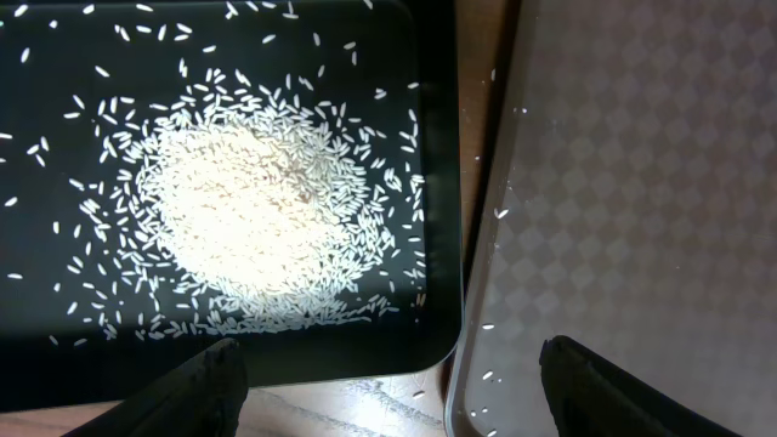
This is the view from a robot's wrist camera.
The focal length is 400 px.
Q: From the tips of the fingers, how far forward along the approach axis is the black tray @ (63,375) in cm?
A: 6.7 centimeters.
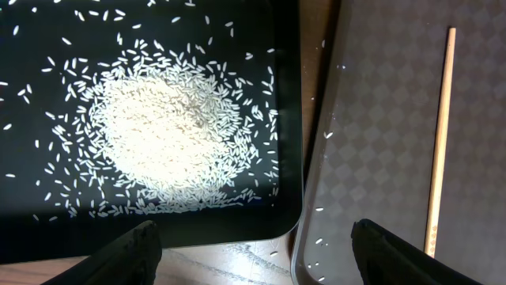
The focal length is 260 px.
Q: From the tips of the fingers, how far forward along the approach axis is the black tray @ (34,241) in cm?
A: 6.9 centimeters.
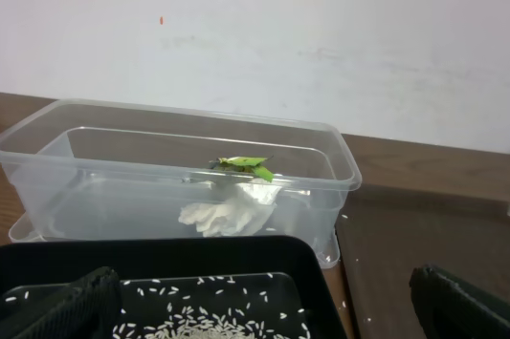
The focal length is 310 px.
Q: From the tips of the fingers, how far forward along the approach axis is the black tray @ (16,268) in cm?
A: 12.0 centimeters.
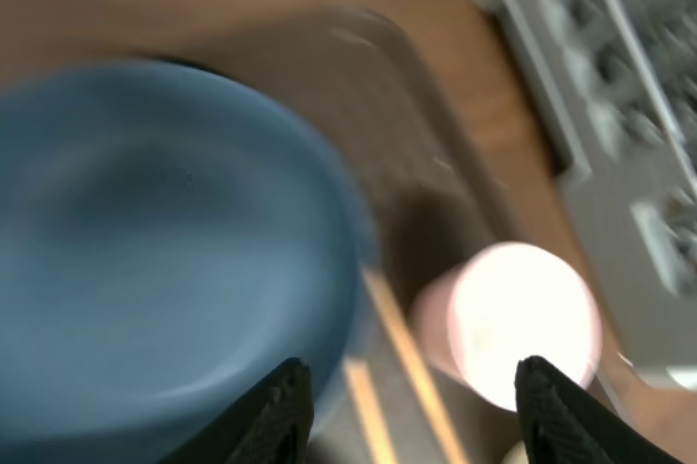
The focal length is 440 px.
Q: From the tips of the fingers, how far forward along the approach axis is the brown tray @ (330,61) in cm?
A: 24.0 centimeters.
